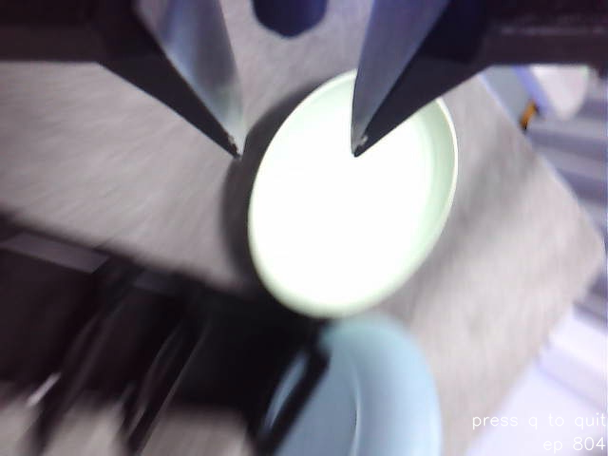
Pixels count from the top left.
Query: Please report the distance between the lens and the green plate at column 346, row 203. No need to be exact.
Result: 14 inches
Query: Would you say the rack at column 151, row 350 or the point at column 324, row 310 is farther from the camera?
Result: The point at column 324, row 310
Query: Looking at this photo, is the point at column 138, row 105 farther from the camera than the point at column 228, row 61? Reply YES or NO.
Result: YES
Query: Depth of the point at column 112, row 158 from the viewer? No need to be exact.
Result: 10 inches
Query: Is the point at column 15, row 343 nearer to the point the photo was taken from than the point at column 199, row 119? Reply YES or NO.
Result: NO
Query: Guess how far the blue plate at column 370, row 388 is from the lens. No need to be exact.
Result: 11 inches
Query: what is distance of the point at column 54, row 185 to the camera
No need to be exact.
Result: 10 inches
